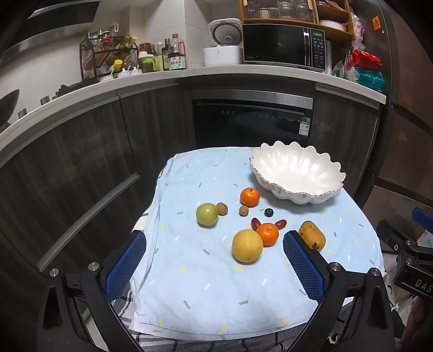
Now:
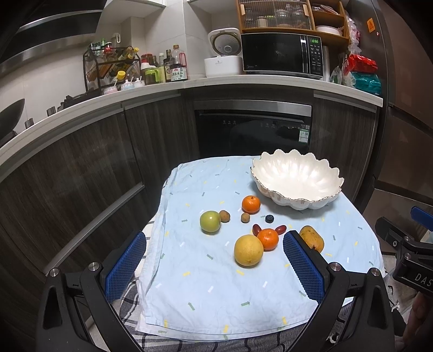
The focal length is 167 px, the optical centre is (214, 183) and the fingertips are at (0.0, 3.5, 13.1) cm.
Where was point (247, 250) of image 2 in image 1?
[246, 245]
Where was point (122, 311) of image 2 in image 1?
[115, 309]
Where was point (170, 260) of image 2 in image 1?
[164, 255]
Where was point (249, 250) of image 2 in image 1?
[248, 246]
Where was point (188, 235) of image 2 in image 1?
[183, 229]
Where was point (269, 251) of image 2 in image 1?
[269, 247]
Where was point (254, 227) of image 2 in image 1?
[253, 221]
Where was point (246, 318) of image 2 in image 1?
[244, 318]
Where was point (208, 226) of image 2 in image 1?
[205, 219]
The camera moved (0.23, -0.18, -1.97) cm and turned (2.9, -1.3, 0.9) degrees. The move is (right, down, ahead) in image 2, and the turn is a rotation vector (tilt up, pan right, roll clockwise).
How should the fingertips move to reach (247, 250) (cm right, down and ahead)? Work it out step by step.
Same point in image 1: (246, 245)
Lens distortion: small
Without the rotation = (246, 245) rotated by (-2.9, 1.3, -0.9) degrees = (252, 255)
Disparity in x = 252 − 247 = 5 px, too small to triangulate
Estimated depth ≈ 26.2 cm
Right of the camera ≈ 5.5 cm
Down from the camera ≈ 11.2 cm
Offset = (right, down, depth) − fingertips = (5.5, 11.2, 26.2) − (0.0, 3.5, 13.1) = (5.5, 7.7, 13.1) cm
Is that point where the fingertips would close? no
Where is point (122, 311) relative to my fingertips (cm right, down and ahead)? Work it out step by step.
Same point in image 1: (115, 309)
Lens distortion: significant, but it mostly cancels in the depth
Without the rotation = (115, 309) rotated by (-2.9, 1.3, -0.9) degrees = (118, 323)
Disparity in y = 323 − 311 = 12 px
Pixels from centre = 323 − 183 = 140 px
Depth = (focal length × move down − pixels from centre × move ahead) / disparity = (167 × (-0.18) − 140 × (-1.97)) / 12 = (-30.06 − (-275.8)) / 12 = 245.74 / 12 = 20.5 cm
Right of the camera ≈ -17.1 cm
Down from the camera ≈ 23.8 cm
Offset = (right, down, depth) − fingertips = (-17.1, 23.8, 20.5) − (0.0, 3.5, 13.1) = (-17.1, 20.3, 7.4) cm
Is that point where the fingertips would close? no
